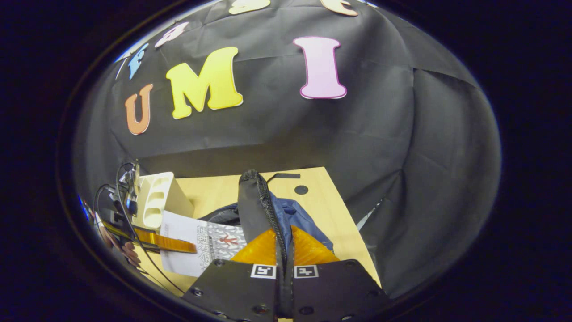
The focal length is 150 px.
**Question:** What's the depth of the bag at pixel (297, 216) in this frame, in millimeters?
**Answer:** 421 millimeters from the camera.

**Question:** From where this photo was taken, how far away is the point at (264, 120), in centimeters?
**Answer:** Depth: 52 centimeters.

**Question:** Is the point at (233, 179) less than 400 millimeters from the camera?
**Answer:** no

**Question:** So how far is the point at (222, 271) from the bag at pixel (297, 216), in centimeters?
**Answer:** It comes to 38 centimeters.

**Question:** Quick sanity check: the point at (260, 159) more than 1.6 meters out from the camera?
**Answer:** no

